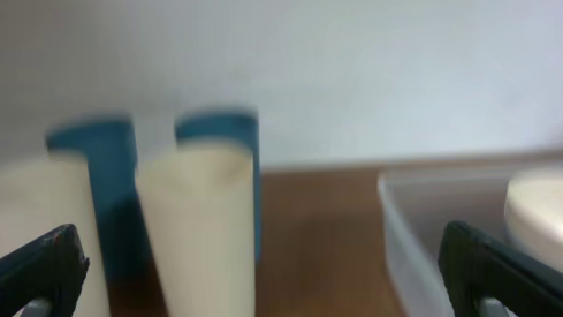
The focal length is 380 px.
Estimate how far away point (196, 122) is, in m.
0.408
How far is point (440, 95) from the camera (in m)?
0.619
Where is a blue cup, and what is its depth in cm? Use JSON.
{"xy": [112, 138], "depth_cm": 37.2}
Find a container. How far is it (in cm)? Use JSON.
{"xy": [432, 196], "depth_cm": 38.8}
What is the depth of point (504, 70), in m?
0.605
